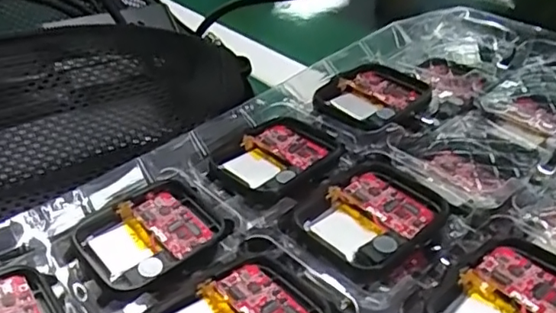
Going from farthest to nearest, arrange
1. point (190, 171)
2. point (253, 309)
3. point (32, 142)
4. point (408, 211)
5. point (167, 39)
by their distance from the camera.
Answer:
point (167, 39) > point (32, 142) > point (190, 171) > point (408, 211) > point (253, 309)

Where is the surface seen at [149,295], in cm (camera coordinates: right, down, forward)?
(-3.7, 4.0, 16.5)

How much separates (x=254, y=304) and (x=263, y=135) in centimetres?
8.0

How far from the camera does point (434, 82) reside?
258 millimetres

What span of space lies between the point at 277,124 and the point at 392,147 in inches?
1.85

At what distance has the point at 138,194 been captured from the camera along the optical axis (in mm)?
197

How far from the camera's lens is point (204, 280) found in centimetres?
16.6

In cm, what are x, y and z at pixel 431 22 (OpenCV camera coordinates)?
(8.0, -7.0, 29.5)

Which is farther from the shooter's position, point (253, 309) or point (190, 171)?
point (190, 171)

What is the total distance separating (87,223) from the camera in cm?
18.6

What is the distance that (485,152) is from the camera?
0.216m

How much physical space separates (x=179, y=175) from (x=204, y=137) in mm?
25

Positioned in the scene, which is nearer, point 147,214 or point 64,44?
point 147,214

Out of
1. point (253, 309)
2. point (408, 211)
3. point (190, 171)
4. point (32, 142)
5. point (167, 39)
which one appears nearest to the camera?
point (253, 309)

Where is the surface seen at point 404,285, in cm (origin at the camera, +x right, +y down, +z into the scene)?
(3.7, 3.8, 16.7)

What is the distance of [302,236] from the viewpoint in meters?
0.180

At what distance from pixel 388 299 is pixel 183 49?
0.208m

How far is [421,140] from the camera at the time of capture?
0.222 meters

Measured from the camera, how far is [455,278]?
160 mm

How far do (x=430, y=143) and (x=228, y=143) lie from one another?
0.079m

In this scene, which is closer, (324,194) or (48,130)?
(324,194)

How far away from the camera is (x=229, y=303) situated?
16.1cm

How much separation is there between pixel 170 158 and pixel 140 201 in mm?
23
